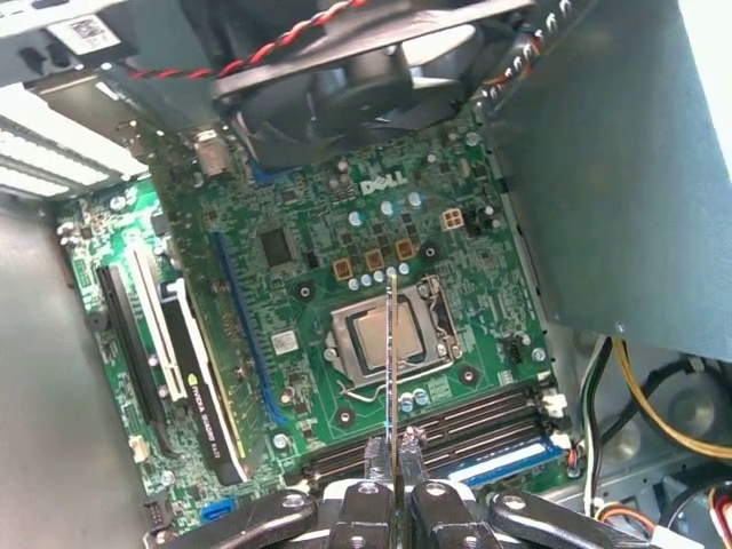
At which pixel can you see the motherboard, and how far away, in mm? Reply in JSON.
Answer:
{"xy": [287, 206], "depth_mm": 258}

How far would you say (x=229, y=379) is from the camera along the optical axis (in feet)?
0.64

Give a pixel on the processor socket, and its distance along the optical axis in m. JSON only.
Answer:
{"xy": [368, 336], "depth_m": 0.255}

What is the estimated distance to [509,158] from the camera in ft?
0.85

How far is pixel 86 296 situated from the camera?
25.1 centimetres

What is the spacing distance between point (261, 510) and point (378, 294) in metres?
0.17

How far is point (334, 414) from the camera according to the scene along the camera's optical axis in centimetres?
26.0

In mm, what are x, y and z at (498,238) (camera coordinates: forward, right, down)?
(265, 78, -25)

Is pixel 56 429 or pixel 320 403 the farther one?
pixel 320 403

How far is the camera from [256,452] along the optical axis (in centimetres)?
21.0

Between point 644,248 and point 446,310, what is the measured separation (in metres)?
0.11

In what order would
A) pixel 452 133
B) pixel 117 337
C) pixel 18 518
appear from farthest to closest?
pixel 452 133, pixel 117 337, pixel 18 518

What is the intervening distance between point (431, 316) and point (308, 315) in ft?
0.23

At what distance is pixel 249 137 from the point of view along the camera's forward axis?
165 mm

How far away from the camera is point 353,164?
26.0 centimetres

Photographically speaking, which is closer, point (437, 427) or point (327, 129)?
point (327, 129)

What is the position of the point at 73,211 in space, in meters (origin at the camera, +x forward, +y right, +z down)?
(0.251, -0.162, -0.039)

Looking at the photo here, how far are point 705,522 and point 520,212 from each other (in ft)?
0.67

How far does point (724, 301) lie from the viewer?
0.14 m
